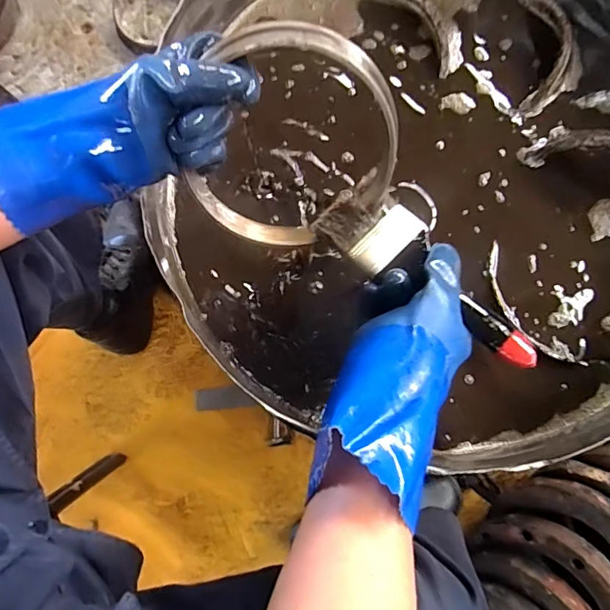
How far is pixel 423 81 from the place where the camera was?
53.0 centimetres

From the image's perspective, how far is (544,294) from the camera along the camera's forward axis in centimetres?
48.0

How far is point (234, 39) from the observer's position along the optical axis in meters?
0.335

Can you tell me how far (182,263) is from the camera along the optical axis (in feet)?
1.589

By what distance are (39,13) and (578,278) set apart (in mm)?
1001

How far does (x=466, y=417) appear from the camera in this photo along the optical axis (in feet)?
1.520

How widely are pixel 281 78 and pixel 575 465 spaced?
0.642 meters

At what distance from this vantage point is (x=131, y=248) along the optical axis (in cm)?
73.5

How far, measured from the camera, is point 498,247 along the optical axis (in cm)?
48.7

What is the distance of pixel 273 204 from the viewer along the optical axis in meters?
0.500

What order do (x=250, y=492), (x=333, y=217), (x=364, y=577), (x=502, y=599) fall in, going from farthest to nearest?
1. (x=250, y=492)
2. (x=502, y=599)
3. (x=333, y=217)
4. (x=364, y=577)

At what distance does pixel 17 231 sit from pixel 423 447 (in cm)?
31.0

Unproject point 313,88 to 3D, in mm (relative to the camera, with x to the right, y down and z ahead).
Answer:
(9, -238, 527)

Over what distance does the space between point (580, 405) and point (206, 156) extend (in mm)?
411

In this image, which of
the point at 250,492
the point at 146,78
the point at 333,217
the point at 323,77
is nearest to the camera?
the point at 146,78

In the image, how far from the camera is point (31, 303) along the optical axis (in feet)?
1.410

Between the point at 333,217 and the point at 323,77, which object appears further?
the point at 323,77

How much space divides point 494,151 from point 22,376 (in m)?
0.516

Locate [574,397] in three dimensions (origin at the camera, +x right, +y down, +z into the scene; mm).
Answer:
(260, 89, 464)

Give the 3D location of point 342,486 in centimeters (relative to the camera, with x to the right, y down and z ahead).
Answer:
(2.3, 11.1, 29.4)

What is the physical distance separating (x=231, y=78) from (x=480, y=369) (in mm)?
346

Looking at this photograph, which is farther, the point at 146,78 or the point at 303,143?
the point at 303,143

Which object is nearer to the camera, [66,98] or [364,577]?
[364,577]
